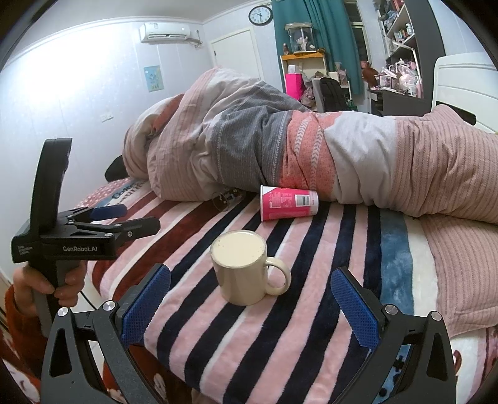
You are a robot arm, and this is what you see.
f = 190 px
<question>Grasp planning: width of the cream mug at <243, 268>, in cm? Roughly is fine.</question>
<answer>8cm.</answer>
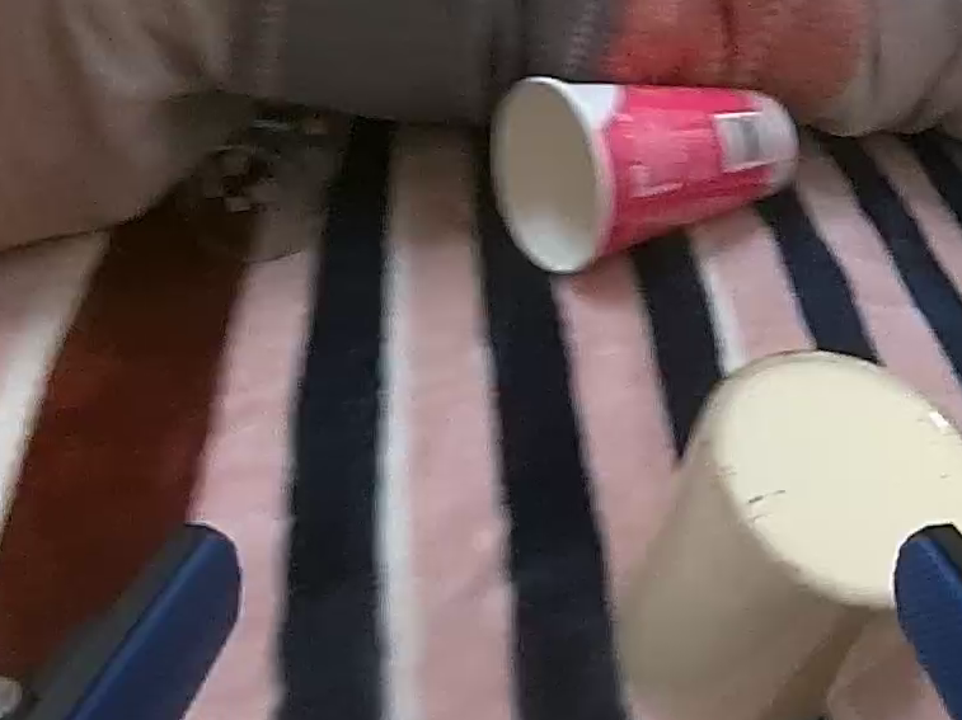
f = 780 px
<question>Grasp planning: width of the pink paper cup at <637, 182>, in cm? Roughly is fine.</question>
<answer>7cm.</answer>
